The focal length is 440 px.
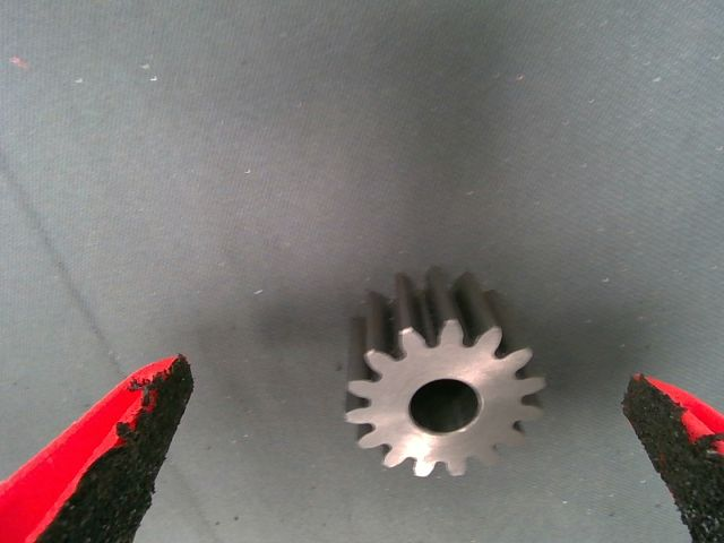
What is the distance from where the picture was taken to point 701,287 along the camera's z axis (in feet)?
0.354

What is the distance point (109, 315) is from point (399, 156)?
8.2 centimetres

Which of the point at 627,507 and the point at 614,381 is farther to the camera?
the point at 627,507

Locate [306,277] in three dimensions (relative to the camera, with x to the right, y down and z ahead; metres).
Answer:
(-0.015, 0.000, 0.106)

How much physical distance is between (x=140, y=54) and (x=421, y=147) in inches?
2.30

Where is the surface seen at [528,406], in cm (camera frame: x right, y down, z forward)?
(3.3, 2.7, 9.2)

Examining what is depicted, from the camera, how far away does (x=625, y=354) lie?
117 millimetres

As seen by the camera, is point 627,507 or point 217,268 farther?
point 627,507

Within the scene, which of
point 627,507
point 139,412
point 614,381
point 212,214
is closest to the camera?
point 139,412

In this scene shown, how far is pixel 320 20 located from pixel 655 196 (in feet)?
0.266

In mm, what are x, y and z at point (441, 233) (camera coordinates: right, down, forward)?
(17, -10, 101)

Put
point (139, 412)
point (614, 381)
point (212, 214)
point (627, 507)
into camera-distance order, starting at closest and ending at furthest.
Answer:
point (139, 412)
point (212, 214)
point (614, 381)
point (627, 507)

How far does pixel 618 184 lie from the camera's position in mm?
97

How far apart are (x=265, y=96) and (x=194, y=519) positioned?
0.442ft

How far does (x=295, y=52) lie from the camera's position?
8.5 centimetres

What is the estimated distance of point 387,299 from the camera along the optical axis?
0.108 meters

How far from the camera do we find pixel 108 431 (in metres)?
0.069

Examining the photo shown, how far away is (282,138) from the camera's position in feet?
0.302

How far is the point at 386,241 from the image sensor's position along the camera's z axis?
0.102 m

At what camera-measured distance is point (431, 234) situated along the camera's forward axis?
101 mm

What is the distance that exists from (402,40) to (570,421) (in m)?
0.111

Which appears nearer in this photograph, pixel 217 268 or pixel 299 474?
pixel 217 268
